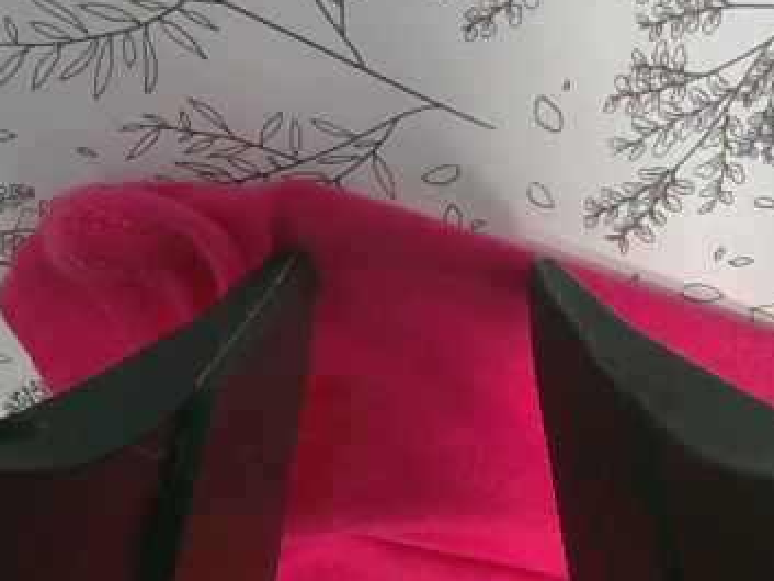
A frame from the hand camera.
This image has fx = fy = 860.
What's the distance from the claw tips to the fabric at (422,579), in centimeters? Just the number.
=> 6.9
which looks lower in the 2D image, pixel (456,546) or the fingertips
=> pixel (456,546)
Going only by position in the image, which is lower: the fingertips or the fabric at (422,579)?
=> the fabric at (422,579)
